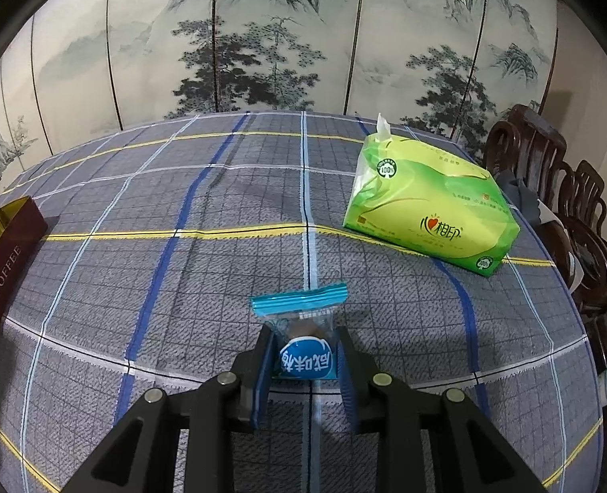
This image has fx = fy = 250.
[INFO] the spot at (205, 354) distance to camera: 4 inches
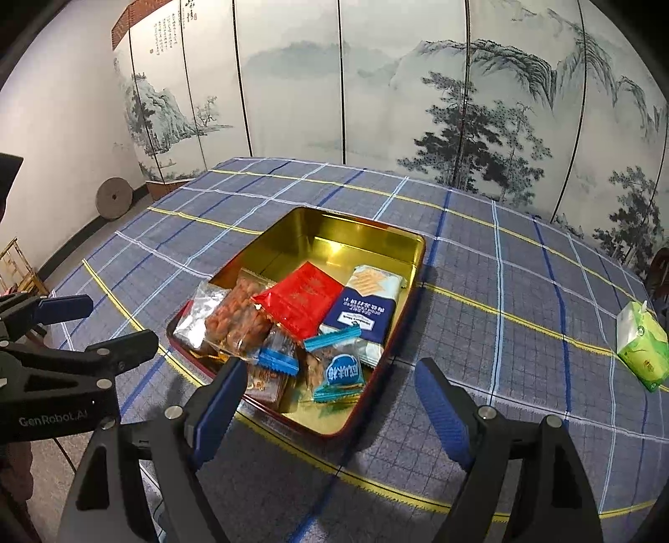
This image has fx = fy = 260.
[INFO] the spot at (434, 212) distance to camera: 16 inches
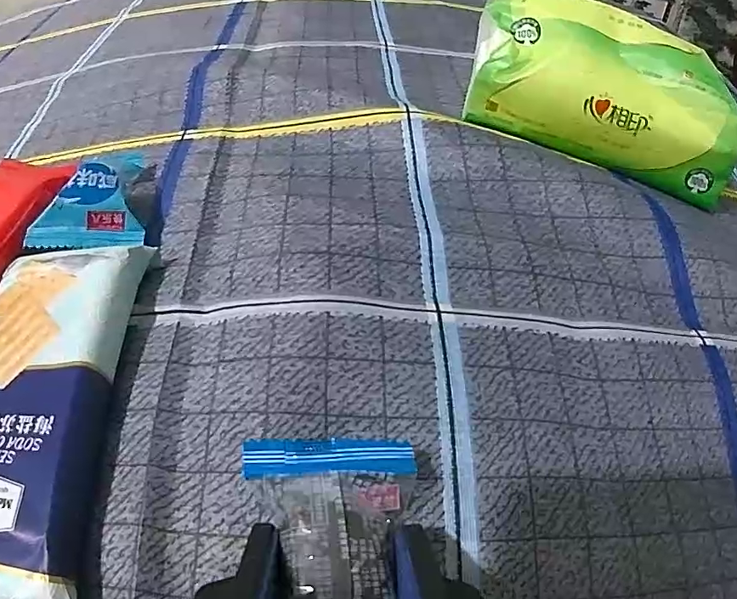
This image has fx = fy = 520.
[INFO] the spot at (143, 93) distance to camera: 10 inches
